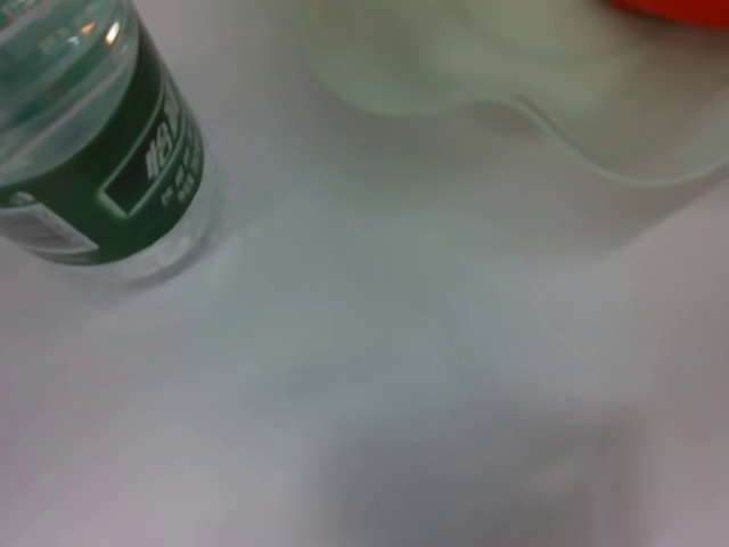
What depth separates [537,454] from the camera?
19.7cm

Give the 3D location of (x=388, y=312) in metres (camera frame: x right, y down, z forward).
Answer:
(0.005, 0.011, 0.208)

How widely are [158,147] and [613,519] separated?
15.4 centimetres

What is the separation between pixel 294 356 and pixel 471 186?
77 millimetres

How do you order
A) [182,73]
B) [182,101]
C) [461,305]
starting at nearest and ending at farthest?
[182,101]
[461,305]
[182,73]

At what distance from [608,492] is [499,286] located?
0.214 feet

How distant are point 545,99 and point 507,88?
13 mm

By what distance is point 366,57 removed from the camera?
0.198 metres

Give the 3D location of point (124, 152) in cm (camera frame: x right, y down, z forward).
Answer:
(-5.3, -2.6, 14.9)

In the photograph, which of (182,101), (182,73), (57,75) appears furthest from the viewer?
(182,73)

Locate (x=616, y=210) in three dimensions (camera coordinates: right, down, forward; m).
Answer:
(0.076, -0.020, 0.216)

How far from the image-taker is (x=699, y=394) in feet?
0.659

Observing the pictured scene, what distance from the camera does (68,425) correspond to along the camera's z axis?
0.654 ft

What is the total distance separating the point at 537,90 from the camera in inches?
8.90

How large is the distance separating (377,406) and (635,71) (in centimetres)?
13.7

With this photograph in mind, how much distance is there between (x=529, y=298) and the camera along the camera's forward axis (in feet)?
0.684

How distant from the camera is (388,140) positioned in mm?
223

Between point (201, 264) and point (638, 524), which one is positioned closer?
point (638, 524)

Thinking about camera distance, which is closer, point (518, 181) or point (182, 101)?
point (182, 101)

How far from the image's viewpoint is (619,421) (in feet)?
0.653

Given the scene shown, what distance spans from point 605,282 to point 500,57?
0.082 metres

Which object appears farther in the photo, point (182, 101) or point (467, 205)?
point (467, 205)

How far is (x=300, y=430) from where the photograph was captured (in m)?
0.199
